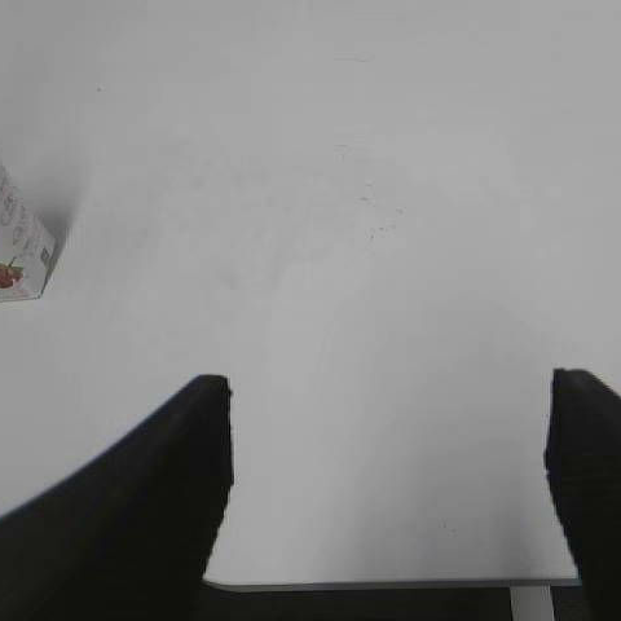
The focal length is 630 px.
how far till the fingertips are even with the bottle at column 9, row 254
In cm, please. Just the number.
26.4

Lateral offset direction of the bottle at column 9, row 254 relative to the TCP: left or right?
left

